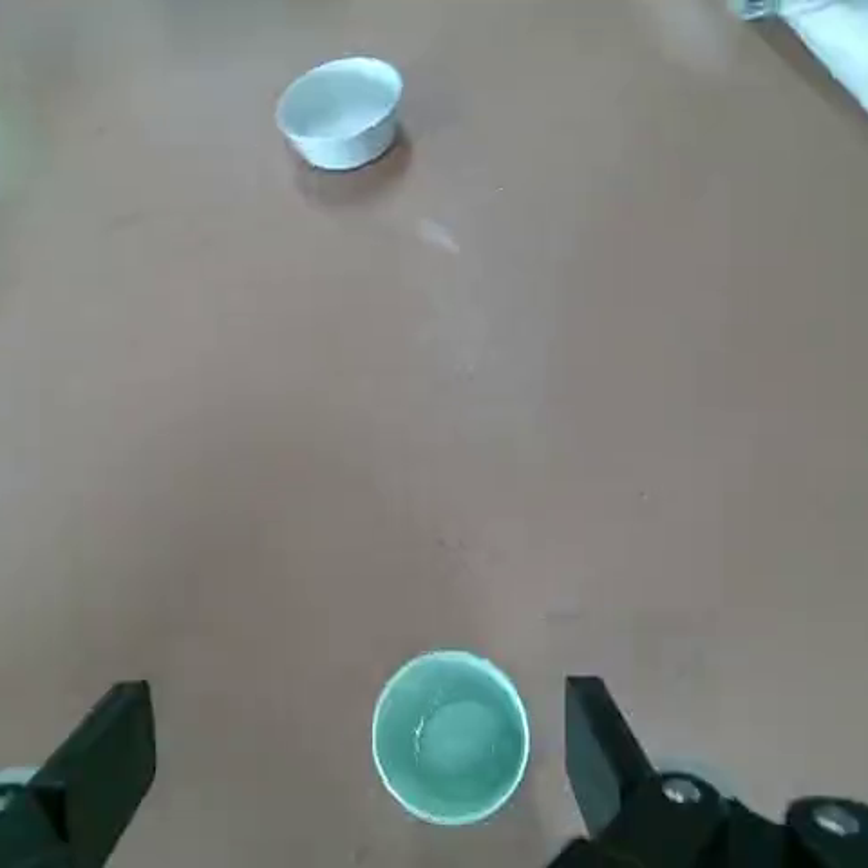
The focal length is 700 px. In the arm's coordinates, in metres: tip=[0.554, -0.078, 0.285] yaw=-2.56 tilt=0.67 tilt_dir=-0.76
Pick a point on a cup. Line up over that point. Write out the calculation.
Cup: at (451, 735)
Going straight down, the gripper lands at: (477, 777)
Gap right in the image: about -0.016 m
Gap up in the image: about 0.023 m
Image right, in the arm's axes = (cos(yaw), sin(yaw)) = (cos(-2.56), sin(-2.56)) = (-0.836, -0.549)
Image up, in the arm's axes = (-sin(yaw), cos(yaw)) = (0.549, -0.836)
Move = gap right * image right + gap up * image up = -0.016 * (-0.836, -0.549) + 0.023 * (0.549, -0.836) = (0.026, -0.010) m
Target = tip + move = (0.554, -0.078) + (0.026, -0.010) = (0.580, -0.088) m
Distance to move = sqrt(0.026^2 + (-0.010)^2) = 0.028 m
Already lined up (within 0.02 m)? 0.028 >= 0.02, so no
